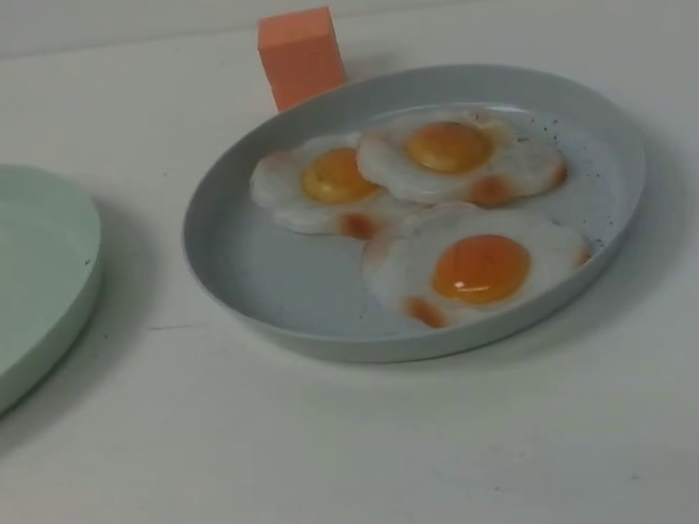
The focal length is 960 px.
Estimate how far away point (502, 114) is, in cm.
44.9
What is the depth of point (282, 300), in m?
0.376
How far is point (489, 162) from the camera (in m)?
0.410
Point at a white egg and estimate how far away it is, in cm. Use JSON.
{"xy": [467, 259], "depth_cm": 36.3}
